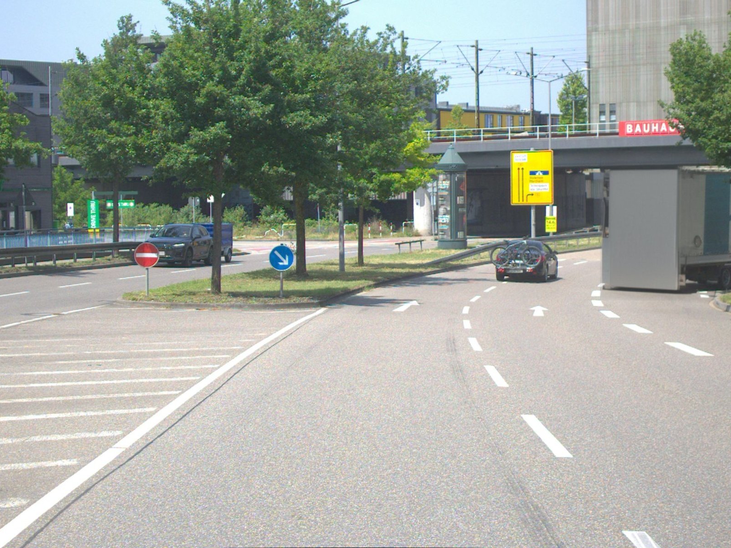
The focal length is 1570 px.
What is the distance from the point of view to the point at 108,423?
43.5 feet

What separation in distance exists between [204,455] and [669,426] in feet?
15.0

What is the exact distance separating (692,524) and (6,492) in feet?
13.5

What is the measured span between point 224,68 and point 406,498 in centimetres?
2743

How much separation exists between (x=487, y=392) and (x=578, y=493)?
7088 mm

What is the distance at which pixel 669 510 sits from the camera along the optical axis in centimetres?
936

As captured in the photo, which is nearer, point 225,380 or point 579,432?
point 579,432

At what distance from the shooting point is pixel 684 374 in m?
19.8

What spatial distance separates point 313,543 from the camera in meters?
8.17

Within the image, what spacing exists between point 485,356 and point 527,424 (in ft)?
27.9

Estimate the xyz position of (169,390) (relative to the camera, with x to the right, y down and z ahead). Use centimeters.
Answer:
(-204, 120, 1629)

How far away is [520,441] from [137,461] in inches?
128

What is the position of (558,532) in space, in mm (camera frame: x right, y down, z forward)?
(1066, 1413, 8641)

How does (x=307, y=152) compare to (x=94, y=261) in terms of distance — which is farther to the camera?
(x=94, y=261)

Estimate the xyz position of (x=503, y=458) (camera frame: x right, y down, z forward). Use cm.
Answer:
(102, 135, 1155)

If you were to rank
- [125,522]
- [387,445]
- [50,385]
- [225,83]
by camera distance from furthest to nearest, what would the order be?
[225,83], [50,385], [387,445], [125,522]

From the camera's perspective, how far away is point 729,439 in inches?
512

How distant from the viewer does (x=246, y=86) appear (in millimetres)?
35561

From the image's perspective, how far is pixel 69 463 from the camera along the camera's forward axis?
1074 centimetres

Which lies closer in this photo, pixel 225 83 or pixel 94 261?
pixel 225 83

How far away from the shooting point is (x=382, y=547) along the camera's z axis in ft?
26.5

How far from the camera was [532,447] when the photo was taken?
12208 mm

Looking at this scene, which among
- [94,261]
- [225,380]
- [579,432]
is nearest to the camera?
[579,432]
